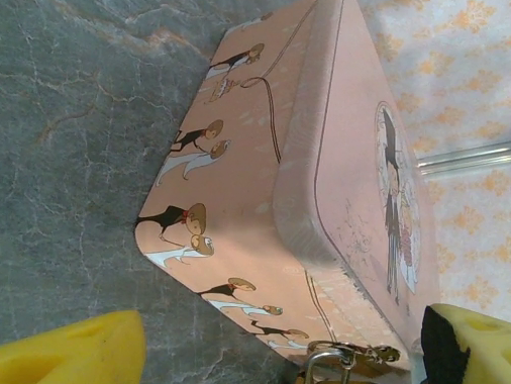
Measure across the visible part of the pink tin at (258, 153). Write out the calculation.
True size ≈ 18.1 cm
Edges: (220, 46), (326, 339)
Apparent size = sqrt((326 - 220)^2 + (339 - 46)^2) = 312 px
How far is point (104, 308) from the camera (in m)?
0.151
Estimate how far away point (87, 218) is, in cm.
15.1
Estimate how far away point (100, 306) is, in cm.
15.0
